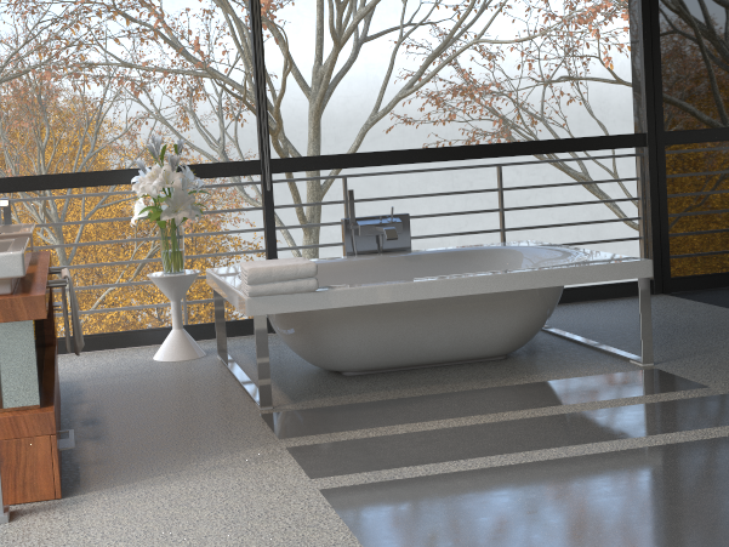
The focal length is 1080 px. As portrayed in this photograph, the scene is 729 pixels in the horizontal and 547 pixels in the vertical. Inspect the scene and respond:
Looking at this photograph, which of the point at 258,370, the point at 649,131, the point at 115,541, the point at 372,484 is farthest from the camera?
the point at 649,131

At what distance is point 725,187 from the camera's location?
6593 mm

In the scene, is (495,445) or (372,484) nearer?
(372,484)

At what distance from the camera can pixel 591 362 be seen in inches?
213

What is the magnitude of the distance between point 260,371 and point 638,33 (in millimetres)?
7960

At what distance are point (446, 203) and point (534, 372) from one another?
346 centimetres

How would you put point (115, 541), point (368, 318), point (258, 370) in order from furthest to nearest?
point (368, 318)
point (258, 370)
point (115, 541)

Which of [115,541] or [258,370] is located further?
[258,370]

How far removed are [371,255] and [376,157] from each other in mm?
898

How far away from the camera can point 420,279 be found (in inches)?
196

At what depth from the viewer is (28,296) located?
356cm

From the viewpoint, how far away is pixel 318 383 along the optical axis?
523 centimetres

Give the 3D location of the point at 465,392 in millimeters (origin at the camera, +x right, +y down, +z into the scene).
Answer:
(447, 530, 4912)

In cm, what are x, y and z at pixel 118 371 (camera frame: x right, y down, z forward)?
(-133, 53, 576)

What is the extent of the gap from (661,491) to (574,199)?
5.80m

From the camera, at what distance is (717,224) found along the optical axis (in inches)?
265

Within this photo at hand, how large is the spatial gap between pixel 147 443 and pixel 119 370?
156cm

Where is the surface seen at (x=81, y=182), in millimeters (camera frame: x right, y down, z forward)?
(-1684, -540, 6287)

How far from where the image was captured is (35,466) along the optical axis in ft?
11.9

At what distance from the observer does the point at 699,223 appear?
6.90 m

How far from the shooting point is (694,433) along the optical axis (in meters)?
4.10

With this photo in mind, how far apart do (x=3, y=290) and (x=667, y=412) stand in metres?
2.60
